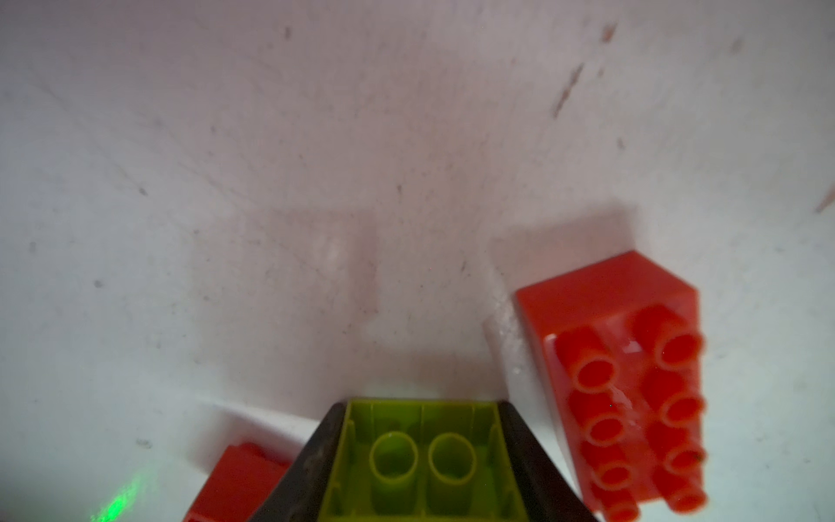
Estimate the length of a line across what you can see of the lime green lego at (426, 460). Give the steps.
Actual size ≈ 4.2 cm
Edge pixels: (334, 460), (509, 460)
Size in pixels = 509 - 334 = 175 px
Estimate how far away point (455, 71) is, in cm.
6.0
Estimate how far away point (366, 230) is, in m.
0.07
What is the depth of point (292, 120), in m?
0.06
